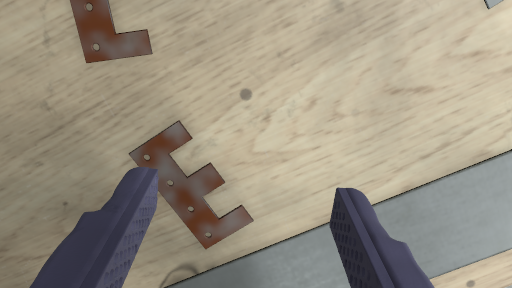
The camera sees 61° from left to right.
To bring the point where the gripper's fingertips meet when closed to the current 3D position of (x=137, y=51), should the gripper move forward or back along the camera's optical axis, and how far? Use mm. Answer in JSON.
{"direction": "forward", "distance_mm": 135}

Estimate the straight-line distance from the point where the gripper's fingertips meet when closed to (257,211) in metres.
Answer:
0.183

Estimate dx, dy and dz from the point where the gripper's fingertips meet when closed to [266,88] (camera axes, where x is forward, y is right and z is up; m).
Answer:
(0.148, 0.011, 0.061)

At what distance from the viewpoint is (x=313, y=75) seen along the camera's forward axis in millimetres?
312

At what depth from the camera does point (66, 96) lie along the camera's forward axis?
0.314 m

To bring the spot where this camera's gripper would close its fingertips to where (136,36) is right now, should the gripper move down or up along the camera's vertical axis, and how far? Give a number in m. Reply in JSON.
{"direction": "up", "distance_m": 0.094}

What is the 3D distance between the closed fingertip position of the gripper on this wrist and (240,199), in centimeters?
17.7

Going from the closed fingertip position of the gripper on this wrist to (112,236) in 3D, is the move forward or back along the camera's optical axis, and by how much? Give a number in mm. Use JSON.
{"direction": "back", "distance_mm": 51}

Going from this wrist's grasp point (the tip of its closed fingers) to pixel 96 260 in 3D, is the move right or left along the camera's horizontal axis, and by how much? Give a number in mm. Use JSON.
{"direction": "left", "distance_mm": 35}

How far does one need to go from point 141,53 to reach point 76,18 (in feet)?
0.157

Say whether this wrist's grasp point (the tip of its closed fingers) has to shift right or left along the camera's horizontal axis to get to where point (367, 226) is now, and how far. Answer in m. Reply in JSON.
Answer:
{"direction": "right", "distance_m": 0.039}

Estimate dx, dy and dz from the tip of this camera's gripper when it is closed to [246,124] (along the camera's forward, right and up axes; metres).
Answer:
(0.156, -0.003, 0.035)

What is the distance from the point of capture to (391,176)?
1.112 ft

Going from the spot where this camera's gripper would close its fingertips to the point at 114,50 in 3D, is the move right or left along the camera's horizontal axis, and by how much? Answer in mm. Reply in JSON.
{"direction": "left", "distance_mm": 94}

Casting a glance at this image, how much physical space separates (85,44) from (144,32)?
4.2 centimetres

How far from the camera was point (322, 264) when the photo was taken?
1.186ft

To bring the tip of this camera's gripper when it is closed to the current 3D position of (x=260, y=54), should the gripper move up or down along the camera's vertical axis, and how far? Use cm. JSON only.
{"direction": "up", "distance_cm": 8.4}

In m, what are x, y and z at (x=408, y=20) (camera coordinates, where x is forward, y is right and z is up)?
(0.301, 0.105, 0.085)

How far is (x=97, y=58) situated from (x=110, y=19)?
0.029 meters

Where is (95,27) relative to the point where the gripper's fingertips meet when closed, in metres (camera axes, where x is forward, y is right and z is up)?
(0.130, -0.106, 0.100)
